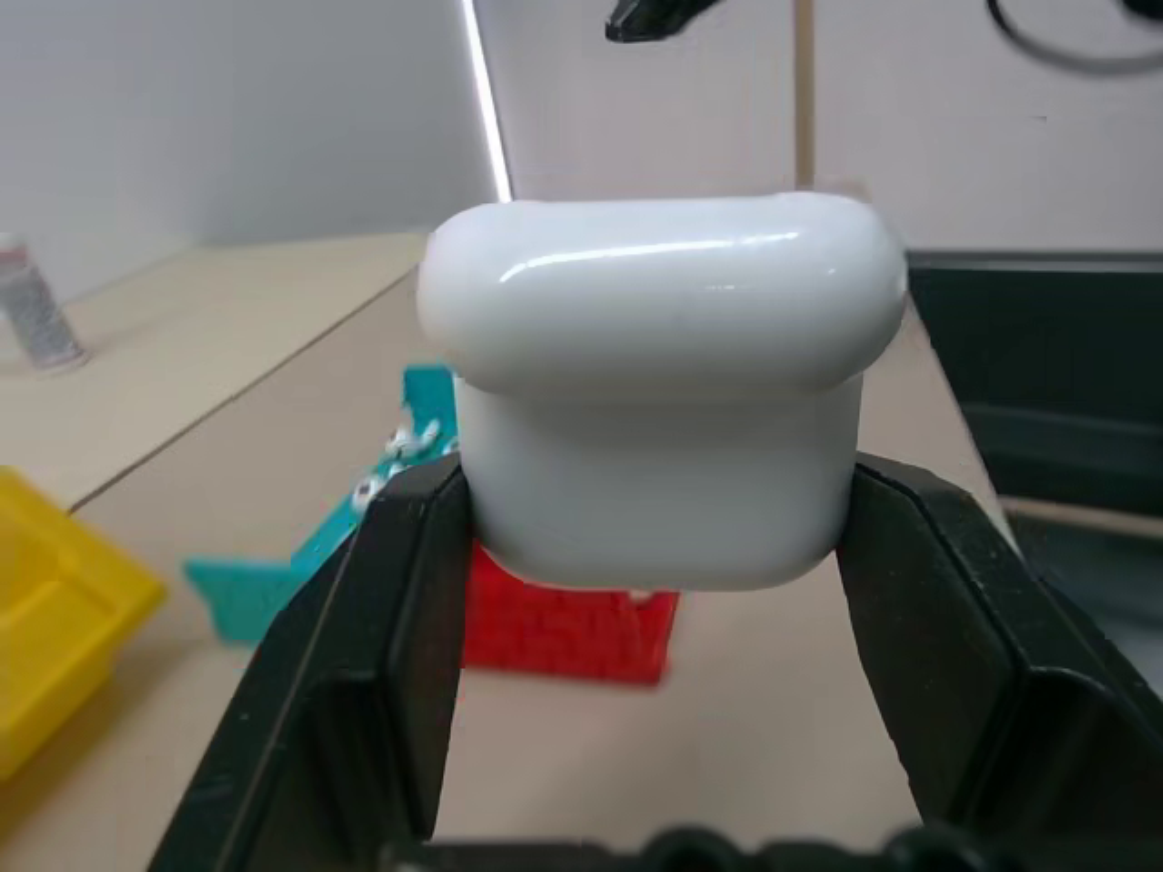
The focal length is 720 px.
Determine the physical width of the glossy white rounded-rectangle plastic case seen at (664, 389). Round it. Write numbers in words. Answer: five centimetres
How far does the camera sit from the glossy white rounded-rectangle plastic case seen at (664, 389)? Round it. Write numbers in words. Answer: seven centimetres
